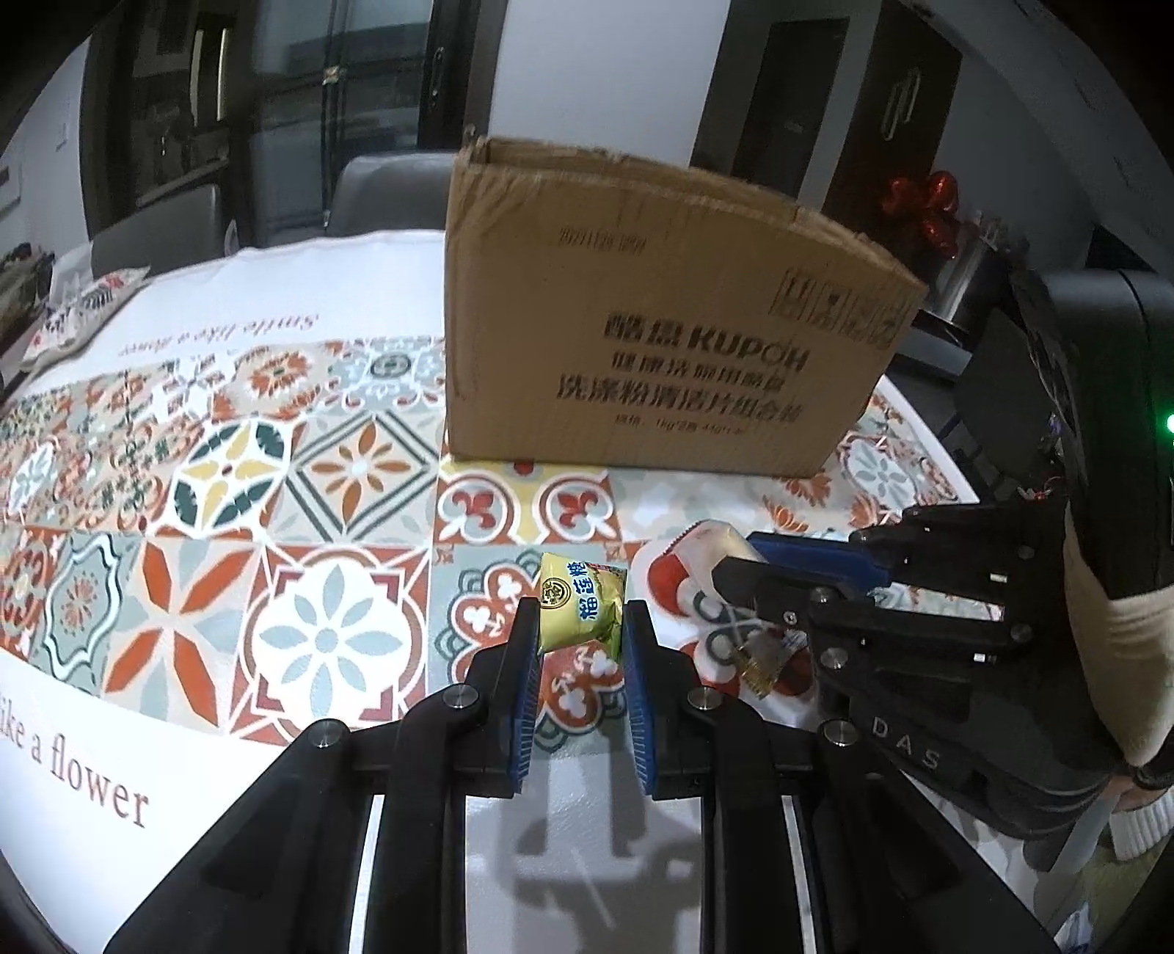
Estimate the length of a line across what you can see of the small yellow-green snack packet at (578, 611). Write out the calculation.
Physical size ≈ 2.2 cm
Endpoints: (575, 645), (583, 560)
Size in the image = √((583 - 575)² + (645 - 560)²) = 85 px
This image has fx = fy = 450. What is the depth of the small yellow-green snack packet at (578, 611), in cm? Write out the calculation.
Distance = focal length · physical size / size in the image = 450 · 2.2 / 85 = 11.6 cm
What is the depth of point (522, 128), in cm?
92.0
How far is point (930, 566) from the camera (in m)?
0.124
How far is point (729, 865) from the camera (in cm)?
4.3
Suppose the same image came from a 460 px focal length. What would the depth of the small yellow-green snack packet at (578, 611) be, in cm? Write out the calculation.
Distance = focal length · physical size / size in the image = 460 · 2.2 / 85 = 11.9 cm
